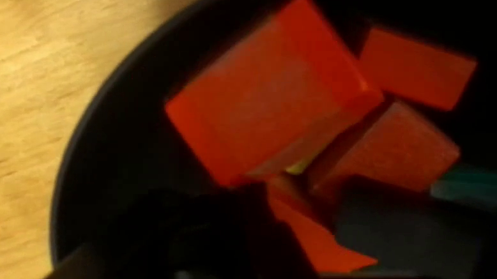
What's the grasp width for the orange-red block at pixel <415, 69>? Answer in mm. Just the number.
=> 16
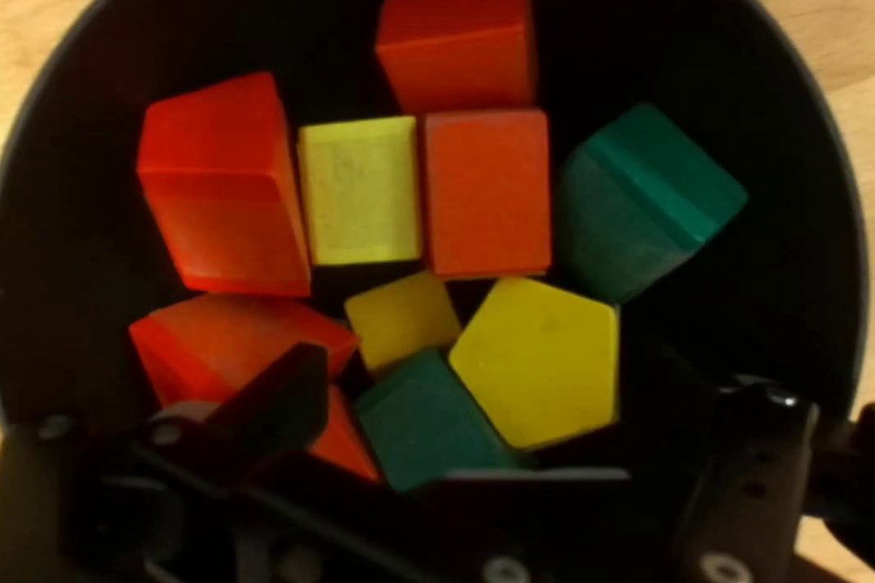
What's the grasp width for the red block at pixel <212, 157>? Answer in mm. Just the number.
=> 32
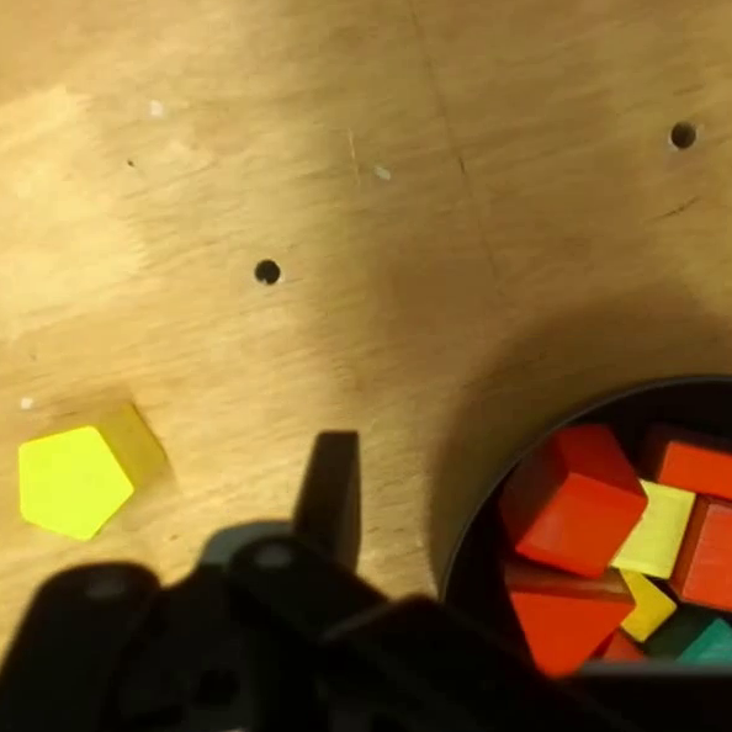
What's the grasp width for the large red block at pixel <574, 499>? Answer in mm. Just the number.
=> 45
